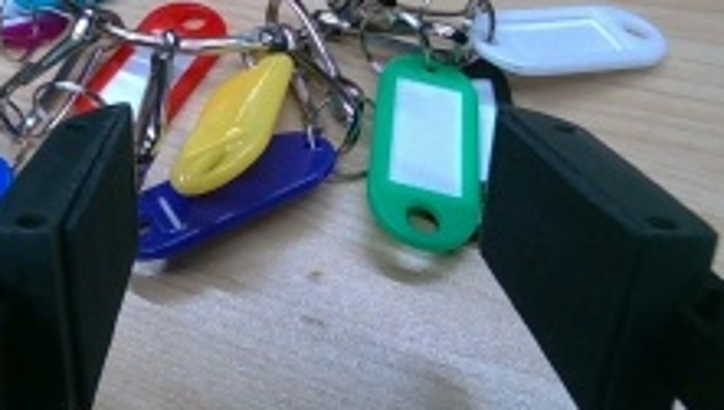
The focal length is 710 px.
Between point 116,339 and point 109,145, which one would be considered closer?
point 109,145

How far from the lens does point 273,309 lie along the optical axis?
132 mm

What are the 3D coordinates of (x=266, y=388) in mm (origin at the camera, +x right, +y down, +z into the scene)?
(-17, 31, 124)

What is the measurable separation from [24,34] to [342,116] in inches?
3.32

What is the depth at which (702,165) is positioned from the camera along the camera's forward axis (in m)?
0.16

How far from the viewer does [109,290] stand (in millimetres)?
83

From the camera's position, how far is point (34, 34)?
166 millimetres

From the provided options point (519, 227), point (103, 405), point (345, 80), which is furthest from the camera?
point (345, 80)

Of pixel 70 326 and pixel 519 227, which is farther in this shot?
pixel 519 227

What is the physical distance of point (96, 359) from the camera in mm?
77

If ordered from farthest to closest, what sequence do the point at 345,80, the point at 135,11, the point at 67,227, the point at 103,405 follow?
the point at 135,11 → the point at 345,80 → the point at 103,405 → the point at 67,227

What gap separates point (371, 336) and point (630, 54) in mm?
88

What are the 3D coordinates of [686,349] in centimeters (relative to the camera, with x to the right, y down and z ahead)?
(3.1, 1.4, 7.7)

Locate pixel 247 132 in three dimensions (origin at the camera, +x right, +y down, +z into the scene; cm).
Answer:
(-2.2, -1.3, 13.1)

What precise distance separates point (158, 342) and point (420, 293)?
4.8 centimetres

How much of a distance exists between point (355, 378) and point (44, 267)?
7.0 centimetres

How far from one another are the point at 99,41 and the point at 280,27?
1.74 inches

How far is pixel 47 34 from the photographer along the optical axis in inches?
6.59

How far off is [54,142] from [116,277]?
0.060ft

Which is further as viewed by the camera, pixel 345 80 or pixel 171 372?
pixel 345 80

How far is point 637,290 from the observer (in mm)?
77

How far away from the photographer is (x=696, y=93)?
0.17m

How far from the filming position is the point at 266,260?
0.451 feet
